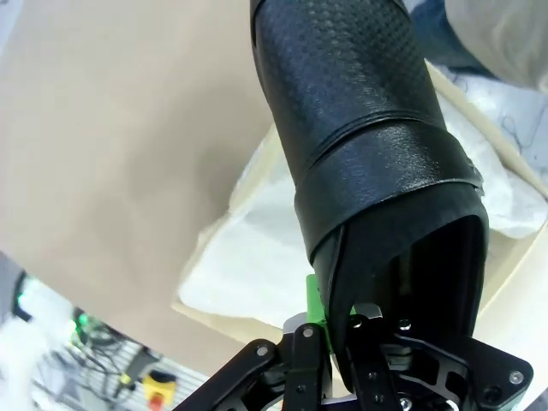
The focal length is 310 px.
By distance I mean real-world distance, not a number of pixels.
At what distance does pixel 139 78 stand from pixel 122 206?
0.585 feet

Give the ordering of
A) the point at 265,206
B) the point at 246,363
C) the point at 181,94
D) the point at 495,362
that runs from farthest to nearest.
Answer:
the point at 181,94
the point at 265,206
the point at 246,363
the point at 495,362

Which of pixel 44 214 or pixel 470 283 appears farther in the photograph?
pixel 44 214

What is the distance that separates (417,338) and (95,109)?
42.9 cm

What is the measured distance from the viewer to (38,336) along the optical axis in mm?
470

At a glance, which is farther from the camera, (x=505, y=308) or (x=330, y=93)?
(x=505, y=308)

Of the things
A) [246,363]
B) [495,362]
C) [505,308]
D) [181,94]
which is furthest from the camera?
[505,308]

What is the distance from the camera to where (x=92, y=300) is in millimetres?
469

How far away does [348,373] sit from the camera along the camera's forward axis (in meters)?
0.095

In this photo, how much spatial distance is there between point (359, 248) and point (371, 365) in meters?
0.037

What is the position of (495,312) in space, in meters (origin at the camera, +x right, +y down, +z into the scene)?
(0.364, 0.170, 0.405)

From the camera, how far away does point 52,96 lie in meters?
0.344

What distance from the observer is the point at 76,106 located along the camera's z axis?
1.152 ft

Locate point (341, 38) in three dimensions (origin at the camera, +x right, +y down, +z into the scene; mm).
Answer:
(23, -61, 96)

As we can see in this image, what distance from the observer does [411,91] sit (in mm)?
97

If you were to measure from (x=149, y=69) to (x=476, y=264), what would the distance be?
0.385 meters

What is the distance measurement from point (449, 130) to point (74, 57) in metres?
0.468

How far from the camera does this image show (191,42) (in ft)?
1.070

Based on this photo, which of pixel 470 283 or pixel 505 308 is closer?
pixel 470 283

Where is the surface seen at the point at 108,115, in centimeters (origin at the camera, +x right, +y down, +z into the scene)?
(-22.1, -12.6, 35.7)

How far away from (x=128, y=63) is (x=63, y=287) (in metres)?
0.402

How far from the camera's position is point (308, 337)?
0.340 feet

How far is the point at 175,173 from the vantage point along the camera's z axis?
1.266ft
